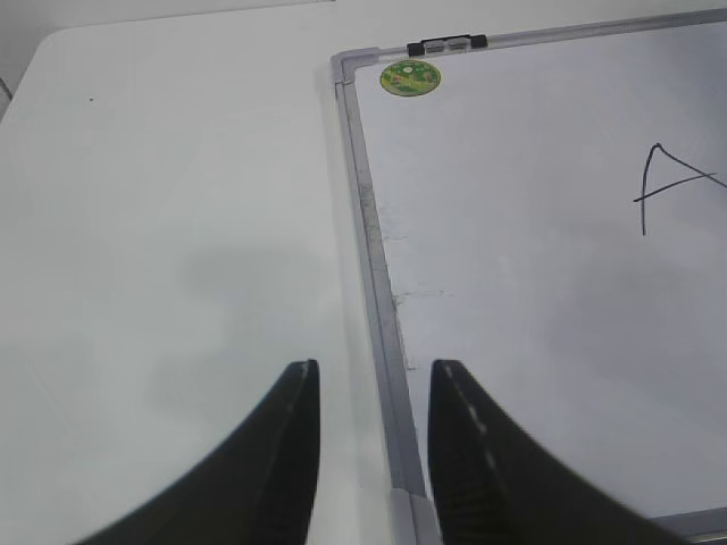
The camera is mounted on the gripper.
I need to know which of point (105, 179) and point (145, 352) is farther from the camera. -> point (105, 179)
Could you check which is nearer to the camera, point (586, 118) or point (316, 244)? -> point (316, 244)
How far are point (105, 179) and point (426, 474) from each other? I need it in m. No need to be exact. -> 0.34 m
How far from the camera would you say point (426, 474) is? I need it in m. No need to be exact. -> 0.30 m
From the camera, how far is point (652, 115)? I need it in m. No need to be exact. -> 0.46 m
